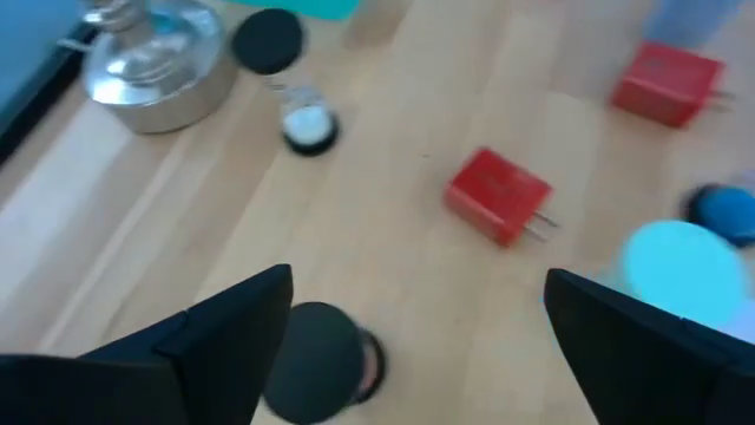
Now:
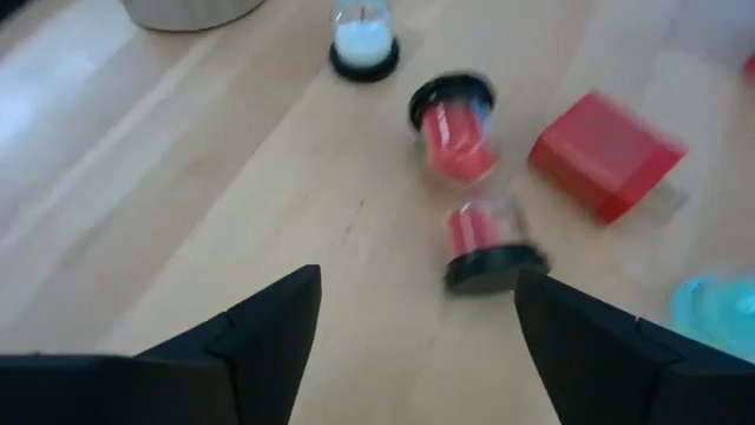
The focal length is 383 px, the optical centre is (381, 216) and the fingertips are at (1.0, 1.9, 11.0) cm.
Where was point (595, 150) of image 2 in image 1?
[485, 195]
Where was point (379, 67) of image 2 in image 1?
[324, 141]
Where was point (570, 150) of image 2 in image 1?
[467, 198]
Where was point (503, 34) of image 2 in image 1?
[422, 95]
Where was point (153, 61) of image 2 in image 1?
[149, 159]
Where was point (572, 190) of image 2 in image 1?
[476, 225]
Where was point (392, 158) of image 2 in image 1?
[344, 214]
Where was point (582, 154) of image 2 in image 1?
[476, 199]
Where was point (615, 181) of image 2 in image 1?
[500, 218]
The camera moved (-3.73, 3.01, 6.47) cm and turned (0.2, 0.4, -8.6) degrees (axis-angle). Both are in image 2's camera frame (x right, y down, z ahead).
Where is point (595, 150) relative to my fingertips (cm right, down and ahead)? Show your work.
In image 1: (485, 195)
Lens distortion: small
Corrected for the turn = (485, 195) rotated by (-0.2, -0.4, 8.6) degrees = (484, 212)
Disparity in x = 484 - 595 = -111 px
Pixels from centre = 484 - 381 = 103 px
Depth = (focal length · move right - pixels from centre · move ahead) / disparity = (383 · (-3.73) - 103 · 6.47) / (-111) = (-1428.59 - 666.41) / (-111) = -2095 / (-111) = 18.9 cm
Right of the camera = (x - centre x) · depth / focal length = (595 - 381) · 18.9 / 383 = 10.6 cm
Down from the camera = (y - centre y) · depth / focal length = (150 - 216) · 18.9 / 383 = -3.3 cm
Offset = (right, down, depth) - fingertips = (10.6, -3.3, 18.9) - (1.0, 1.9, 11.0) = (9.6, -5.2, 7.9) cm
If I closed now, would that point be between the fingertips? no
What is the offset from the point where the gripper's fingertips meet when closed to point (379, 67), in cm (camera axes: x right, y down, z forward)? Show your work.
In image 1: (324, 141)
Lens distortion: small
Corrected for the turn = (324, 141) rotated by (-0.2, -0.4, 8.6) degrees = (333, 134)
Disparity in y = 134 - 67 = 67 px
Pixels from centre = 134 - 216 = -82 px
Depth = (focal length · move down - pixels from centre · move ahead) / disparity = (383 · 3.01 - (-82) · 6.47) / 67 = (1152.83 - (-530.54)) / 67 = 1683.37 / 67 = 25.1 cm
Right of the camera = (x - centre x) · depth / focal length = (379 - 381) · 25.1 / 383 = -0.1 cm
Down from the camera = (y - centre y) · depth / focal length = (67 - 216) · 25.1 / 383 = -9.8 cm
Offset = (right, down, depth) - fingertips = (-0.1, -9.8, 25.1) - (1.0, 1.9, 11.0) = (-1.1, -11.7, 14.1) cm
If I closed now, would that point be between the fingertips? no
